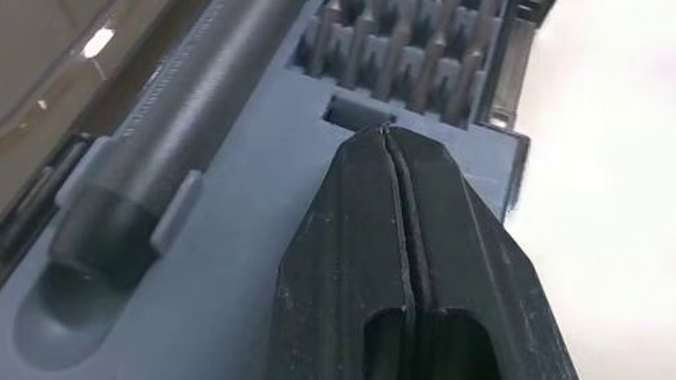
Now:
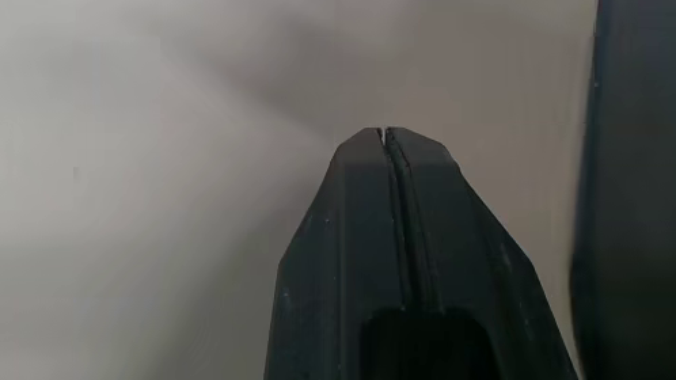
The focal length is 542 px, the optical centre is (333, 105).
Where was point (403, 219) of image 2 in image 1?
on the gripper
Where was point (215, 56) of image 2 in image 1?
out of view
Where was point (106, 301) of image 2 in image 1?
out of view
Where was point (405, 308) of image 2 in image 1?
on the gripper
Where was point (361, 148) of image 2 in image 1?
on the gripper
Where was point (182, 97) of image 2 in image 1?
out of view
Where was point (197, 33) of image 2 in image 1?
out of view
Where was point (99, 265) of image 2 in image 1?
out of view
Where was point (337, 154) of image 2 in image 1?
on the gripper
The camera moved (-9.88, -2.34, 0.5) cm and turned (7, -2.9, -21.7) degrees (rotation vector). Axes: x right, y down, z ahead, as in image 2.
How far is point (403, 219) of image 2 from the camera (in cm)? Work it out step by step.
In image 1: it moves with the camera, so can't triangulate
Estimated depth ≈ 6.7 cm
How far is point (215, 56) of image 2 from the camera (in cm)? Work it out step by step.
In image 1: out of view, so can't triangulate
Estimated depth ≈ 12.4 cm
